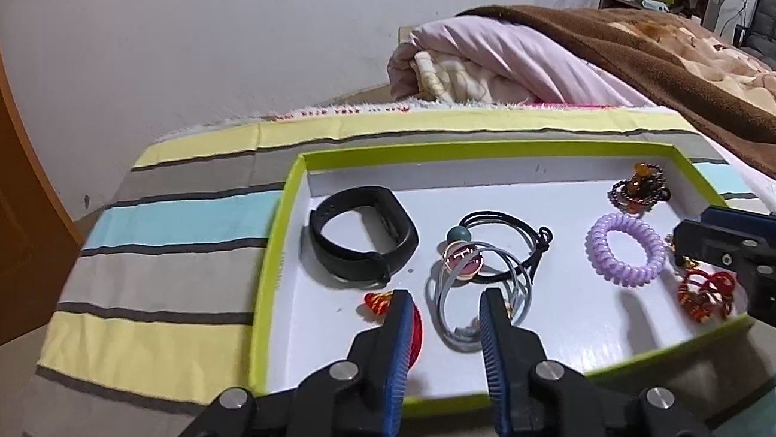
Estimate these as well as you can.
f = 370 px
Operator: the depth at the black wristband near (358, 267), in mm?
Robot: 176 mm
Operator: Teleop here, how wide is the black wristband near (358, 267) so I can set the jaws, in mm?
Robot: 53 mm
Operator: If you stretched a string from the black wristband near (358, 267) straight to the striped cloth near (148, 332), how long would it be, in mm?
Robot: 129 mm
